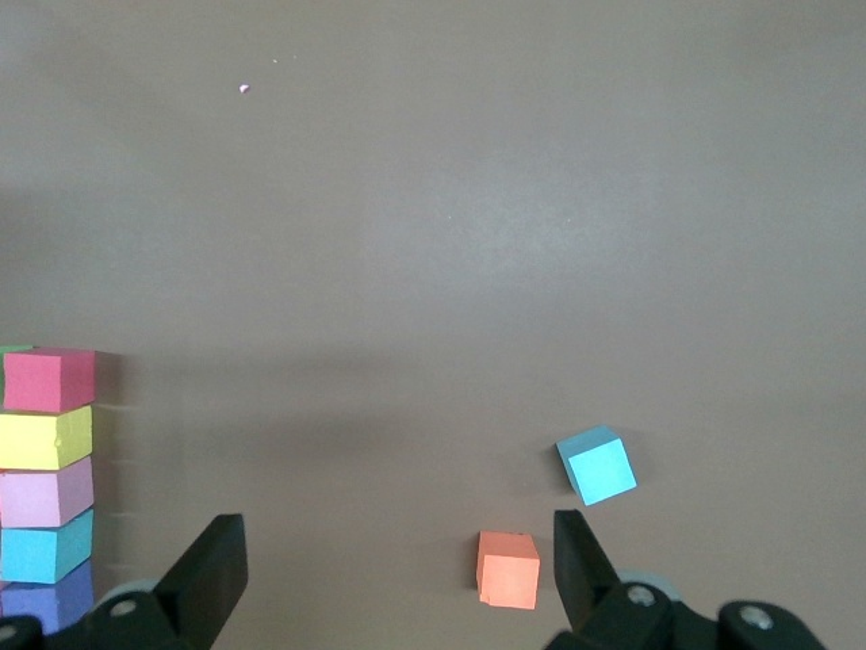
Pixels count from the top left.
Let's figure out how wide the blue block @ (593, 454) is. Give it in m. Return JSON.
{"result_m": 0.067}
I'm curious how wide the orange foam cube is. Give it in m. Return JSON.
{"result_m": 0.066}
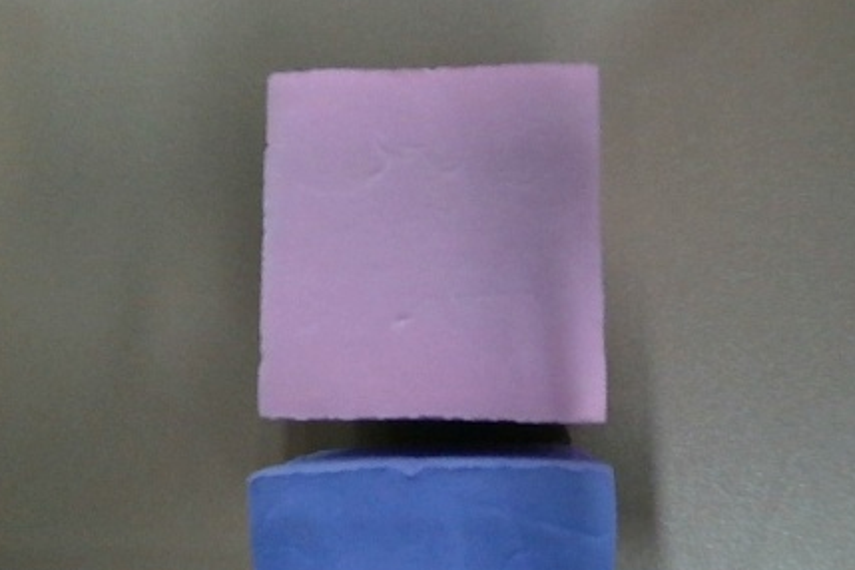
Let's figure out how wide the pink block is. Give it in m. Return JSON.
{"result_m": 0.056}
